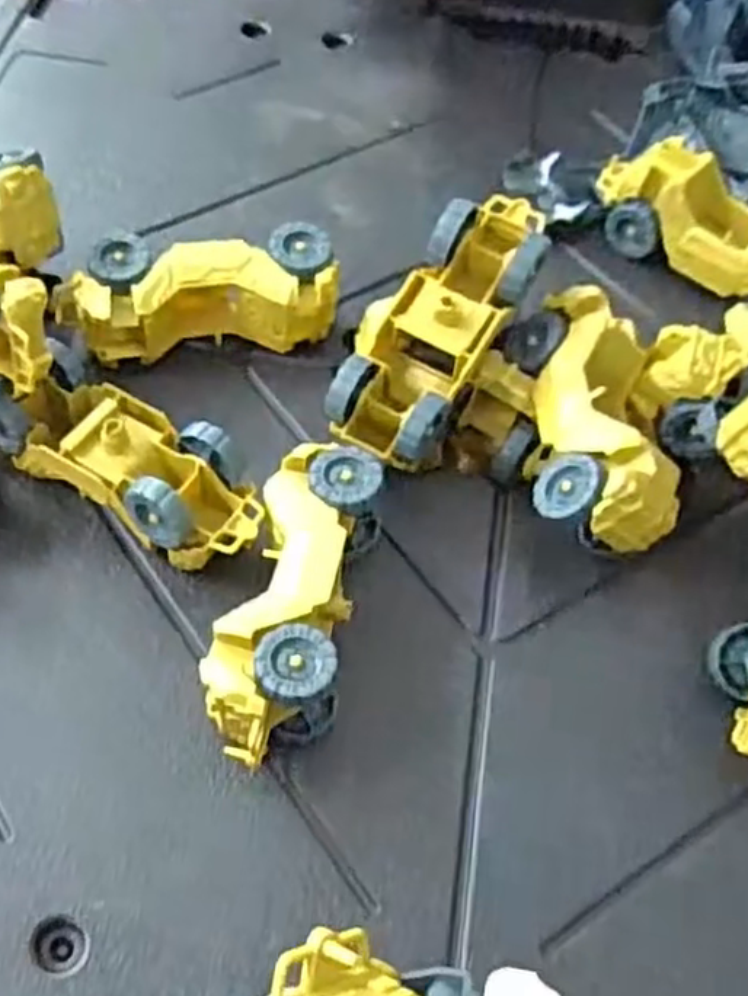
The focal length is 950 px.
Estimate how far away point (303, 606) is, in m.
0.462
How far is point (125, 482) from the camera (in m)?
0.495
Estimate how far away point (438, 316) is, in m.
0.518
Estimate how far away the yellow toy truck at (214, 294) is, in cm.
59.8
